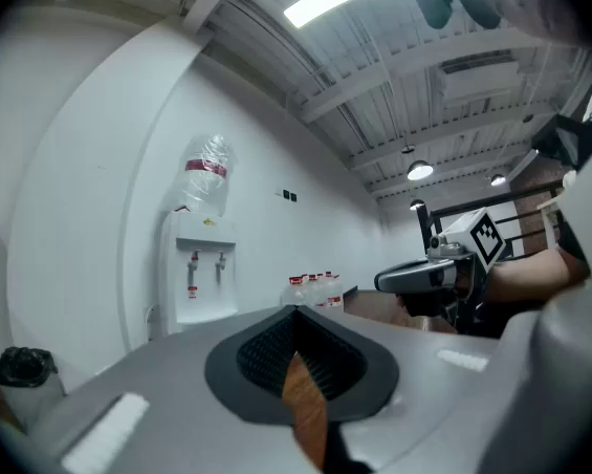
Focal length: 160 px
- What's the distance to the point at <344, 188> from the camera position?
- Around 2.97 metres.
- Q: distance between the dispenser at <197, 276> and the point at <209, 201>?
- Around 0.32 metres.
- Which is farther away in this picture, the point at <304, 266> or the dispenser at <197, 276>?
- The point at <304, 266>.
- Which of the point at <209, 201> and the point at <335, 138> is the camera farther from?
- The point at <335, 138>.
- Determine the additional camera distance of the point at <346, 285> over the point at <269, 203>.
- Around 0.98 metres.
